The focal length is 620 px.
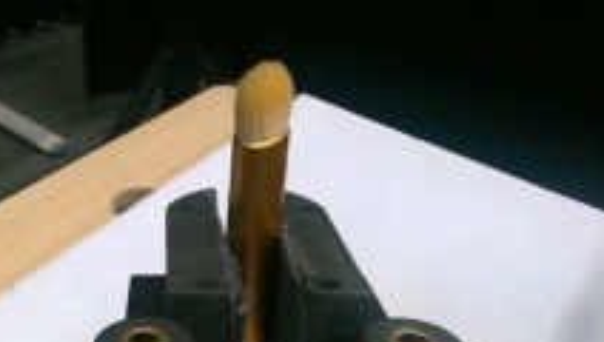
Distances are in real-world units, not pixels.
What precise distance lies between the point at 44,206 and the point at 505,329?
352 mm

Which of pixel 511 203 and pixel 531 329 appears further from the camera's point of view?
pixel 511 203

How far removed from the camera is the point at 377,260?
1.541 feet

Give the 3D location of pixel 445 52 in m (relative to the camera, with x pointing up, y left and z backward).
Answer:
(0.186, -0.220, -1.050)

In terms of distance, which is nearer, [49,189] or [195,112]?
[49,189]

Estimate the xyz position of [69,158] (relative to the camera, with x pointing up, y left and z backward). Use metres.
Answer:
(0.038, 0.652, -1.663)

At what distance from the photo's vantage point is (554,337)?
0.442 m

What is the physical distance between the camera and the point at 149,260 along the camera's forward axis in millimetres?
419

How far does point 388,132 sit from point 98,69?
121.4 cm

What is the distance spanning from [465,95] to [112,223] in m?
0.724

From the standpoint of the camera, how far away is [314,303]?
0.080 metres

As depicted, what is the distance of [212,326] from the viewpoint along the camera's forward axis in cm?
7.7

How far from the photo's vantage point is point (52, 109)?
72.95 inches

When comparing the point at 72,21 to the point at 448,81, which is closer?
the point at 448,81

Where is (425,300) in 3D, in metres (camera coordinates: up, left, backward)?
(-0.090, -0.083, -0.444)

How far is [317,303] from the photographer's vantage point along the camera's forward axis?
0.080 meters

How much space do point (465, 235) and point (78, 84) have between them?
1775mm

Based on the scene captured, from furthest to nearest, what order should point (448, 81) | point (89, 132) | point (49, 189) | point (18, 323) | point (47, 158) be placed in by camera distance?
point (89, 132), point (47, 158), point (448, 81), point (49, 189), point (18, 323)

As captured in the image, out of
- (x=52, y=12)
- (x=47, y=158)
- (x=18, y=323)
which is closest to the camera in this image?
(x=18, y=323)

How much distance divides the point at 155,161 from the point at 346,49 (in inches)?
28.57

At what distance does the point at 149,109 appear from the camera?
1.763 metres

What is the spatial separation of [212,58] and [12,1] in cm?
103.1

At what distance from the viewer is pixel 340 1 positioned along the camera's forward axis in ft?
3.992
